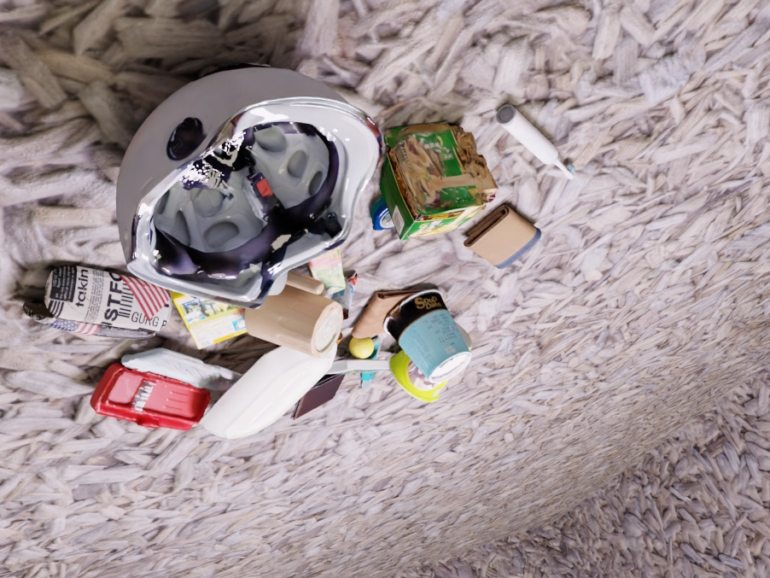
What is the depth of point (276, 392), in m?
1.191
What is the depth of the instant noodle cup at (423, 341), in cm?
124.1
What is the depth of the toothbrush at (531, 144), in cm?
102.9
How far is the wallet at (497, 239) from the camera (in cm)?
118.6
